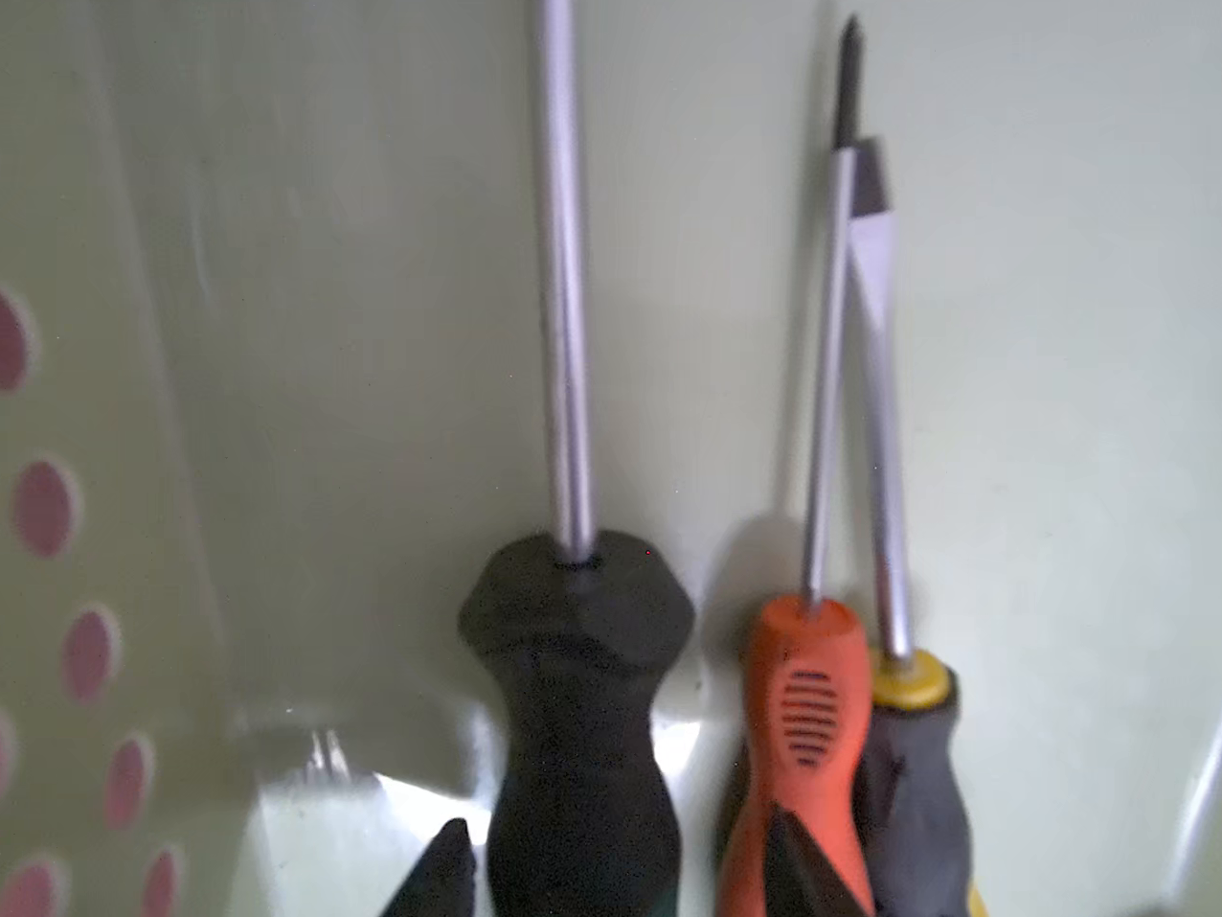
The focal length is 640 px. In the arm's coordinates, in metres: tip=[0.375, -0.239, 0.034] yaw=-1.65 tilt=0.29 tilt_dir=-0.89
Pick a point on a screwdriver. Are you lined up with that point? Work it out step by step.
Screwdriver: at (577, 615)
Spot straight below the gripper: (629, 825)
Error right in the image ≈ -0.008 m
Error up in the image ≈ 0.035 m
Image right, in the arm's axes = (cos(yaw), sin(yaw)) = (cos(-1.65), sin(-1.65)) = (-0.079, -0.997)
Image up, in the arm's axes = (-sin(yaw), cos(yaw)) = (0.997, -0.079)
Move = error right × image right + error up × image up = -0.008 × (-0.079, -0.997) + 0.035 × (0.997, -0.079) = (0.036, 0.005) m
Target = tip + move = (0.375, -0.239) + (0.036, 0.005) = (0.411, -0.234) m
Length of the move = √(0.036² + 0.005²) = 0.036 m
Lined up (within 0.02 m)? 0.036 ≥ 0.02, so no
